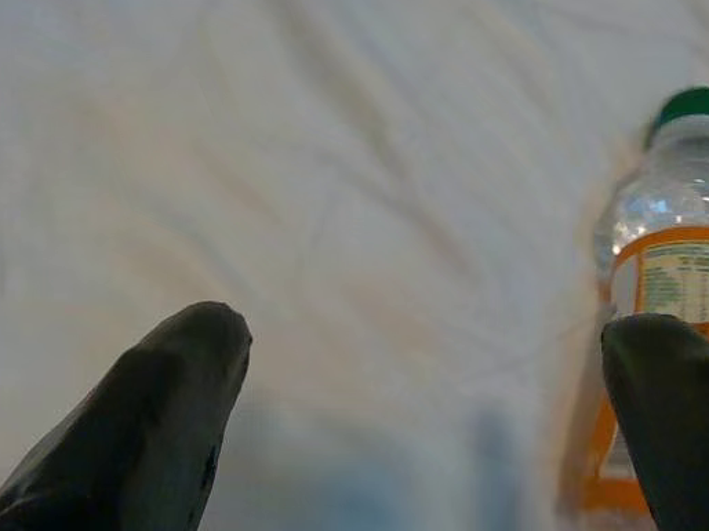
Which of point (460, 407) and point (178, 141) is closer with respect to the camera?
point (460, 407)

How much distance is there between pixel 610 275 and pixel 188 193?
16.3 centimetres

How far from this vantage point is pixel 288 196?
0.218m

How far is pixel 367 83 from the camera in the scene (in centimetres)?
24.2

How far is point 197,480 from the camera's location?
0.079 metres

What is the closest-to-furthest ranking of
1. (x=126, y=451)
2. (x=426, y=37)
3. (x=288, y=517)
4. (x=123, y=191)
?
(x=126, y=451), (x=288, y=517), (x=123, y=191), (x=426, y=37)

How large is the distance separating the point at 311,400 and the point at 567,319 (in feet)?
0.318

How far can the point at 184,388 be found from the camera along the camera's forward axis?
2.98 inches

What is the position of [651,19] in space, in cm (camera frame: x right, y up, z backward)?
(14.1, 11.7, -26.3)

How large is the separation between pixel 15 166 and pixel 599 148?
232 mm

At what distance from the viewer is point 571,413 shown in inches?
7.51

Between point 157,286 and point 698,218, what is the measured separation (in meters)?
0.193

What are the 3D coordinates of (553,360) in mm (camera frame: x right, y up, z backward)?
(71, -34, -197)

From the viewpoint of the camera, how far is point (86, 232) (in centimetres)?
20.9

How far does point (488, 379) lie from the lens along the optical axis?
0.193 meters

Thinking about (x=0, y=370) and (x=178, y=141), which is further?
(x=178, y=141)

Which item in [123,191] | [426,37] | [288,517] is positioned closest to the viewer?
[288,517]

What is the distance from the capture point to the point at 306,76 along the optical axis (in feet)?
0.795

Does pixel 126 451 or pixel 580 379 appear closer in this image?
pixel 126 451

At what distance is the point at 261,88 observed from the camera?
239 mm

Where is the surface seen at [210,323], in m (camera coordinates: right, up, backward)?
(-0.024, -0.010, -0.094)

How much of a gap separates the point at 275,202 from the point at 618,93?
0.158m
